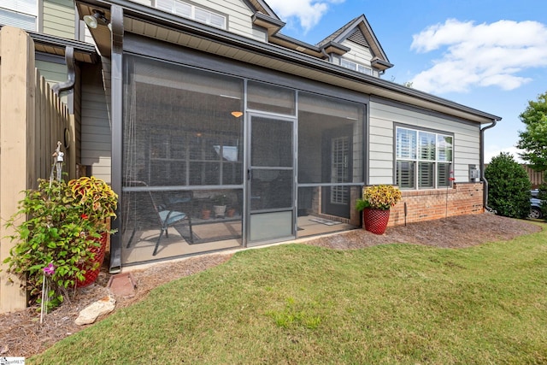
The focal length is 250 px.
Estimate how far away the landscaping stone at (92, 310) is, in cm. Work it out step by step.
Edges: (75, 323), (115, 299)
Physical span ≈ 39.7 cm
Apparent span = √((115 - 75)² + (323 - 299)²) = 47 px
Distance = focal length · physical span / apparent span = 250 · 39.7 / 47 = 211.2 cm
